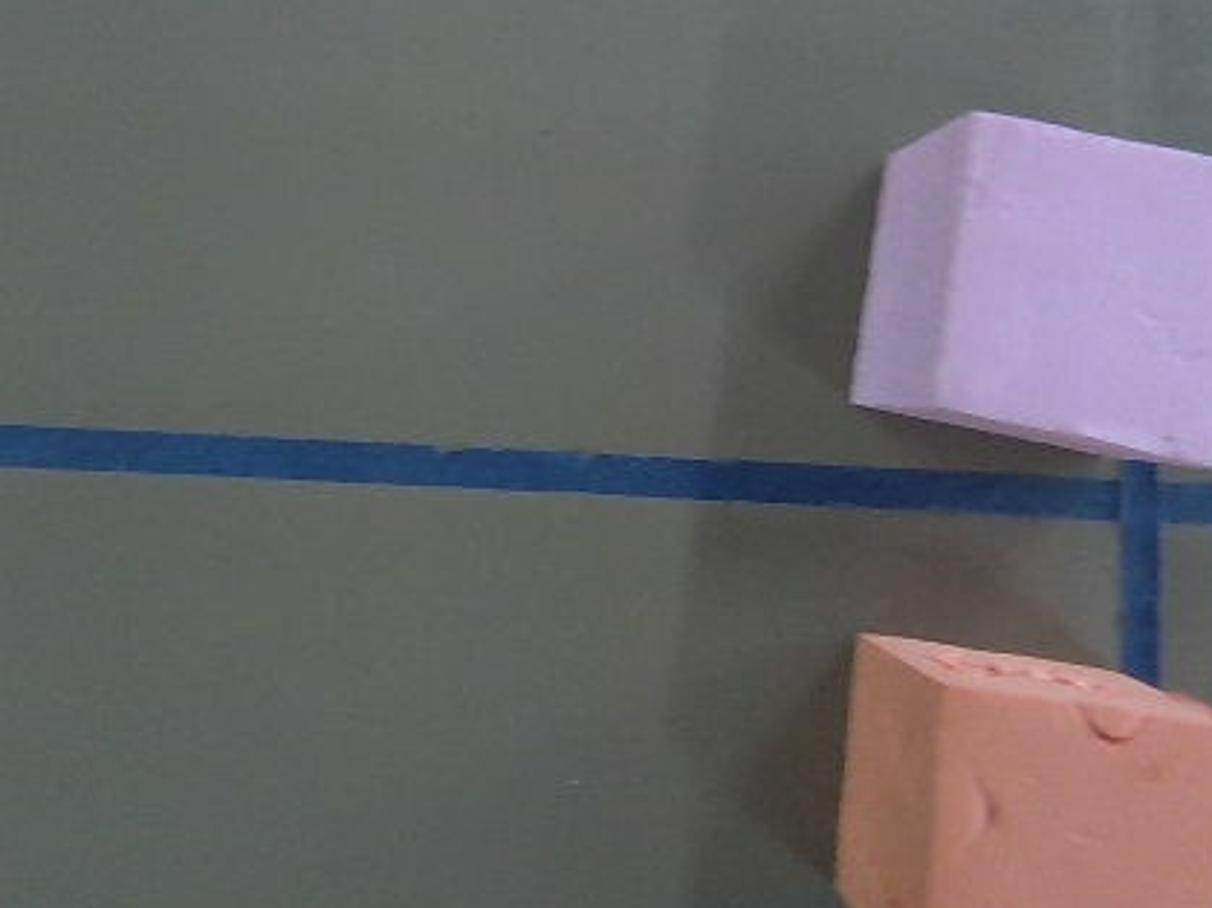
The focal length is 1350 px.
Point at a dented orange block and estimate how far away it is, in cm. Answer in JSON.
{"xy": [1045, 814], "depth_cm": 25.8}
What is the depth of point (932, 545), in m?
0.319
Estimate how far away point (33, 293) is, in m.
0.317
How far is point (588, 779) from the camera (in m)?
0.314
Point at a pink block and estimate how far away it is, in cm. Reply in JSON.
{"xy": [1071, 279], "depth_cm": 26.4}
